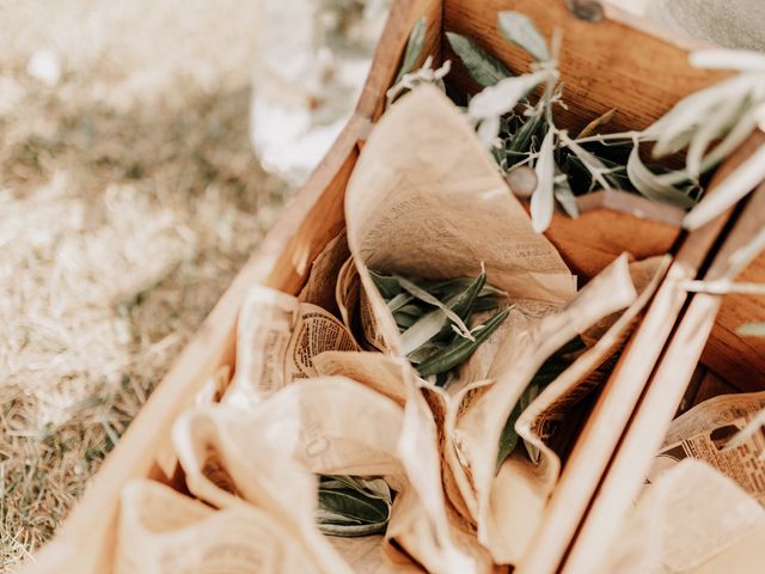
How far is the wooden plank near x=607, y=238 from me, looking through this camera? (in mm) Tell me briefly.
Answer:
641 mm from the camera.
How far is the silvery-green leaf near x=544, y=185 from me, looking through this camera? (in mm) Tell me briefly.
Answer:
634 mm from the camera.
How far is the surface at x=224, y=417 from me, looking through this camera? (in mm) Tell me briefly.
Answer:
563 mm from the camera.
